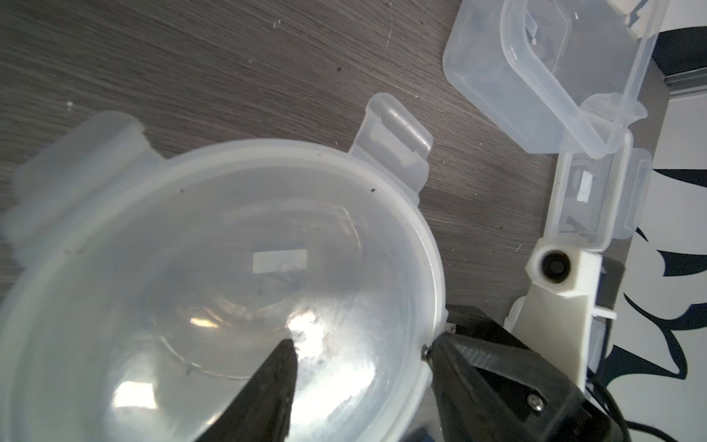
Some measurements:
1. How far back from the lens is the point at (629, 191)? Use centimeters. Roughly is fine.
37 cm
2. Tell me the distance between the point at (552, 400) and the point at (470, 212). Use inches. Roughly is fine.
6 in
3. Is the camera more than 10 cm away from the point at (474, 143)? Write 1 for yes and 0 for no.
1
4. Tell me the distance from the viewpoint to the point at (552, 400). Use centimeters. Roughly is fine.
12 cm
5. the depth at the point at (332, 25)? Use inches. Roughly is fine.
6 in
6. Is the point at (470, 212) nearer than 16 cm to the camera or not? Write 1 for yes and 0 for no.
0
